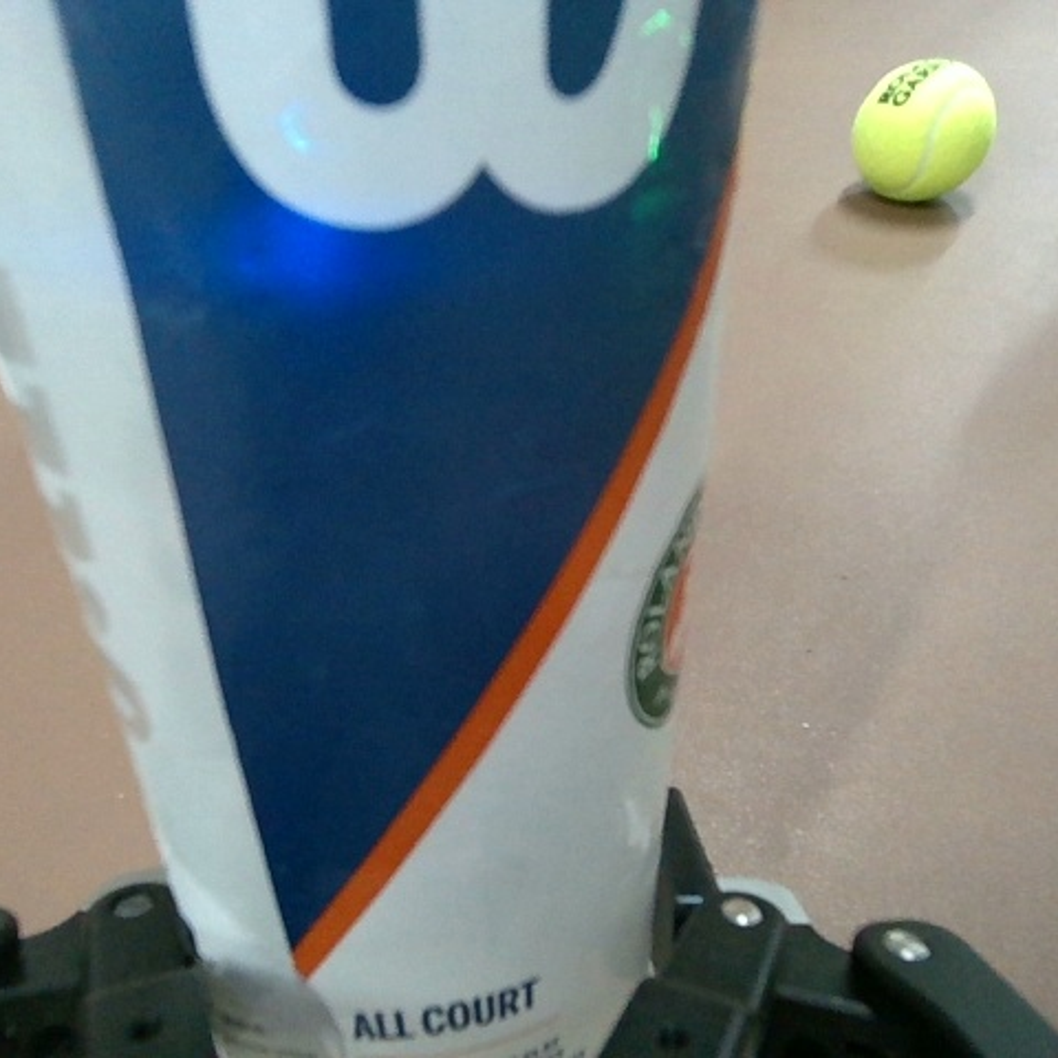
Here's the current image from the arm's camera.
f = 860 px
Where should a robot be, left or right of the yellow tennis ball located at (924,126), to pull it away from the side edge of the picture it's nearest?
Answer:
Left.
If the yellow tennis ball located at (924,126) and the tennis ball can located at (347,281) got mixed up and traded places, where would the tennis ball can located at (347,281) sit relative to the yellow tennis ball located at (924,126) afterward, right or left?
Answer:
Right.
